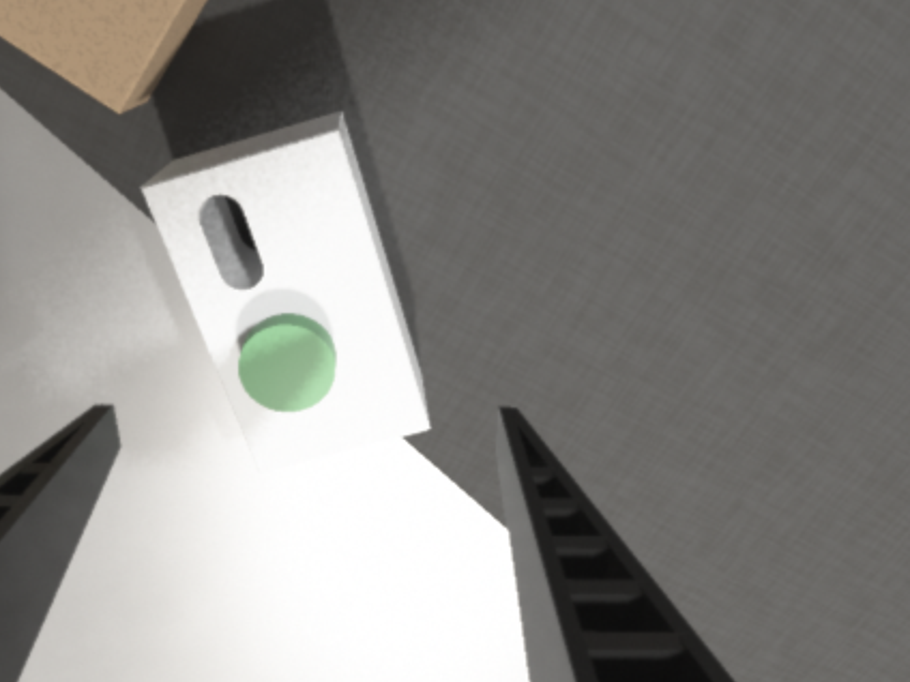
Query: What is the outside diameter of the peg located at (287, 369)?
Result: 2.5 centimetres
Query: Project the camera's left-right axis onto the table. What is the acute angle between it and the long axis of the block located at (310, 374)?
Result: 76 deg
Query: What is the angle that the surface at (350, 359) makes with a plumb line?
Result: 90 deg
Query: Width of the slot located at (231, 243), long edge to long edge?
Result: 1.2 centimetres
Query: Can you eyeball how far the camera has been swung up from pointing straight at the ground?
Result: 25 deg
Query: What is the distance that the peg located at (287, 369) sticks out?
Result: 0.8 centimetres
